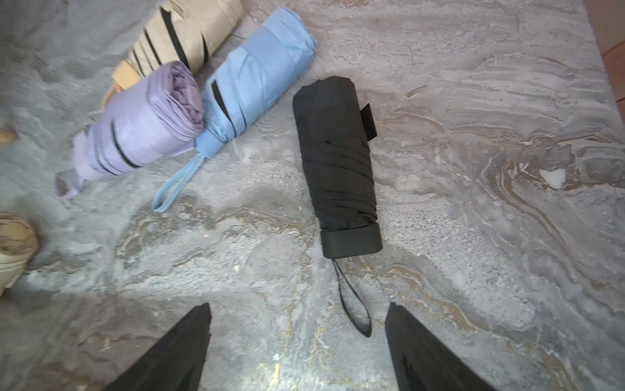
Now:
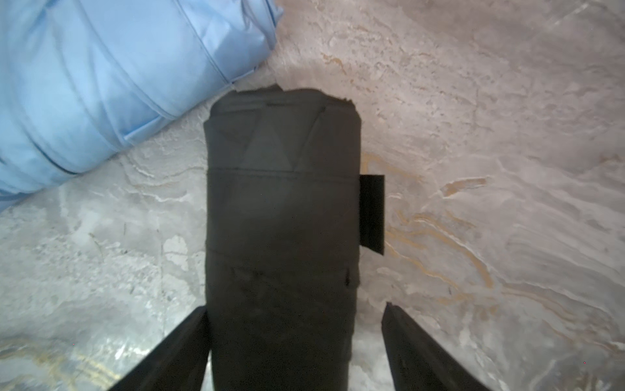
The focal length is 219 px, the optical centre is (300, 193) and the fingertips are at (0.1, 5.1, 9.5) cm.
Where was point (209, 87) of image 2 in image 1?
[294, 77]
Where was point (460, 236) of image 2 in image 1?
[421, 113]
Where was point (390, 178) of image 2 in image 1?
[379, 98]
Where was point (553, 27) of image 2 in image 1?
[439, 11]
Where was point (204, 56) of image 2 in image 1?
[294, 64]
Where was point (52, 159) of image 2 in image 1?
[244, 118]
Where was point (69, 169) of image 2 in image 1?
[247, 122]
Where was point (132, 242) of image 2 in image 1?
[268, 156]
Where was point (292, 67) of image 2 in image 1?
[321, 65]
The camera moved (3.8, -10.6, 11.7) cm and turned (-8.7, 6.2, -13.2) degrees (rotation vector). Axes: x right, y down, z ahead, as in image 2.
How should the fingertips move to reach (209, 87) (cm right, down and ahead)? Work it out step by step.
Same point in image 1: (294, 77)
Lens distortion: small
With the camera's turn undone = (294, 77) rotated by (8.7, -6.2, 13.2) degrees = (302, 29)
Parallax in x = 302 - 209 = 93 px
Pixels from centre = 302 - 300 = 2 px
Depth = (focal length · move right - pixels from centre · move ahead) / parallax = (219 · 3.8 - 2 · 11.7) / 93 = (832.2 - 23.4) / 93 = 808.8 / 93 = 8.7 cm
Right of the camera ≈ -3.6 cm
Down from the camera ≈ -3.9 cm
Offset = (right, down, depth) - fingertips = (-3.6, -3.9, 8.7) - (0.1, 5.1, 9.5) = (-3.7, -9.0, -0.8) cm
Between the fingers? no
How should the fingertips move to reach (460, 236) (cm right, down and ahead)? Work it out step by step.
Same point in image 1: (421, 113)
Lens distortion: small, but non-square pixels can throw off triangulation
Depth by eye ≈ 11.5 cm
Right of the camera ≈ 8.5 cm
Down from the camera ≈ 2.1 cm
Offset = (right, down, depth) - fingertips = (8.5, 2.1, 11.5) - (0.1, 5.1, 9.5) = (8.4, -3.0, 2.0) cm
Between the fingers? no
